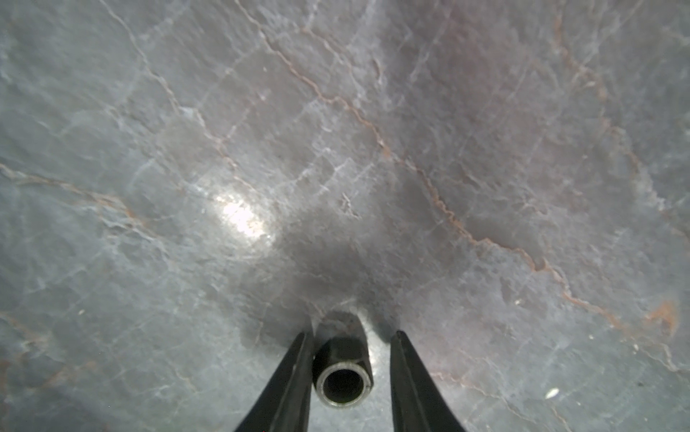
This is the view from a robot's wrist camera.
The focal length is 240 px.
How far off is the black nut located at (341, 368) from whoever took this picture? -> approx. 0.089 meters
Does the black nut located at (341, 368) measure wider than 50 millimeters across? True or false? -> false
